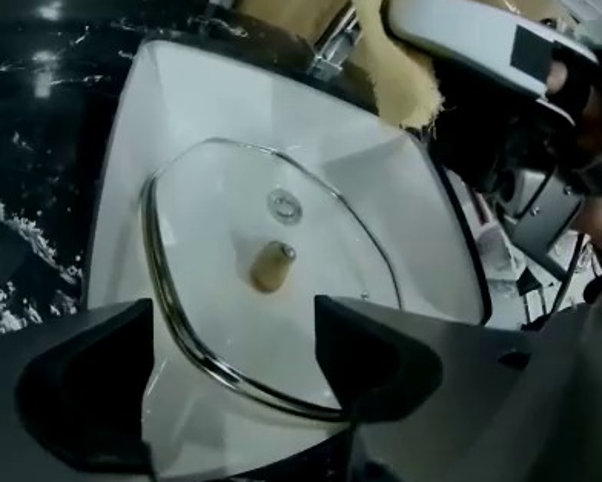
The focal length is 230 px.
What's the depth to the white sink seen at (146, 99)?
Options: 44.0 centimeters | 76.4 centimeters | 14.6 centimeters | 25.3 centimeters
14.6 centimeters

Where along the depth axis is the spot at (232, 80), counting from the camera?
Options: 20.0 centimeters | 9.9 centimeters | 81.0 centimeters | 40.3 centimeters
20.0 centimeters

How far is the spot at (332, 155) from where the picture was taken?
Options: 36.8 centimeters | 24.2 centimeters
36.8 centimeters

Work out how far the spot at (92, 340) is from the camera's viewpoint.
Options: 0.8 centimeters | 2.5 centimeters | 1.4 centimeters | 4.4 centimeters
4.4 centimeters

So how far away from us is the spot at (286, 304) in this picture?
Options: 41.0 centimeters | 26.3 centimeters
26.3 centimeters

